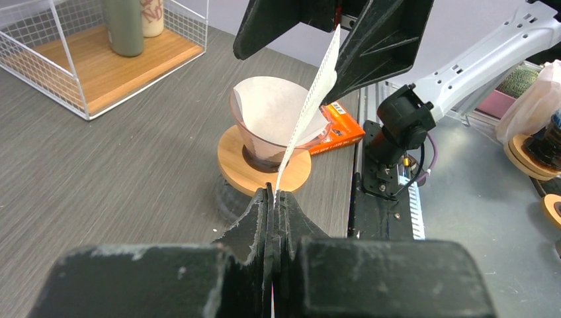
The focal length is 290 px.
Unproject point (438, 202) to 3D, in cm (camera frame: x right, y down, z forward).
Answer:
(30.1, 8.2, 54.2)

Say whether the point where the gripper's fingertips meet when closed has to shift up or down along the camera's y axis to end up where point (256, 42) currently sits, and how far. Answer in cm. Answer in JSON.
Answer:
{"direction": "up", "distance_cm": 11.5}

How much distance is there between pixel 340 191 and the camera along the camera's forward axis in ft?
1.635

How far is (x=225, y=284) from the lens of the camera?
3.4cm

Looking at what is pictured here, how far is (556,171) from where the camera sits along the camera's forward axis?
2.097 ft

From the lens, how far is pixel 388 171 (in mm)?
545

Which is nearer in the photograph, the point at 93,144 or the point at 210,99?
the point at 93,144

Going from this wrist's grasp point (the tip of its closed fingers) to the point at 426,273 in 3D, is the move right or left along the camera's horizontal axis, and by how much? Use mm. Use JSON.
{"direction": "right", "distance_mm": 20}

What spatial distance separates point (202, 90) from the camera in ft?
1.862

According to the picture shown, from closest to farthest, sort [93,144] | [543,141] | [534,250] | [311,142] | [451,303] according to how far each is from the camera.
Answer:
[451,303], [311,142], [93,144], [534,250], [543,141]

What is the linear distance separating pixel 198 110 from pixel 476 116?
0.755 metres

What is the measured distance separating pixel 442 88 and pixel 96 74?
58.1 centimetres

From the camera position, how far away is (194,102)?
54.0 centimetres

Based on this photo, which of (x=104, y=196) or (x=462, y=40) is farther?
(x=462, y=40)

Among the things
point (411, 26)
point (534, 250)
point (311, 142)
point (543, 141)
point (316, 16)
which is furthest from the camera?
point (543, 141)

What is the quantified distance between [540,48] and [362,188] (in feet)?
1.040

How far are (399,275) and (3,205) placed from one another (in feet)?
1.537

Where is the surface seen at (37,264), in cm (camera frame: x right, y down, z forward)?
(-27.0, 11.6, 31.4)

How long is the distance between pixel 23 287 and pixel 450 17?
2.837 feet

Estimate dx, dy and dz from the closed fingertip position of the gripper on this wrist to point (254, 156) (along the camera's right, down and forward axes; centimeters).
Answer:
(-2.5, -2.2, 16.5)

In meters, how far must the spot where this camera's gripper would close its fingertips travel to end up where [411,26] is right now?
0.145

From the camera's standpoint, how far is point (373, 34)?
0.170 m

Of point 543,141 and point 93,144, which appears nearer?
point 93,144

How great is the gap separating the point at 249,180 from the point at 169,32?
490 mm

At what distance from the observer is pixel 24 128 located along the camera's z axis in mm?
413

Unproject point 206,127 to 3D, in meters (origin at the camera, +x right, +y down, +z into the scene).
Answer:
(-0.131, -0.057, 0.509)

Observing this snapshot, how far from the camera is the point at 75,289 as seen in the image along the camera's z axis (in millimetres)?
30
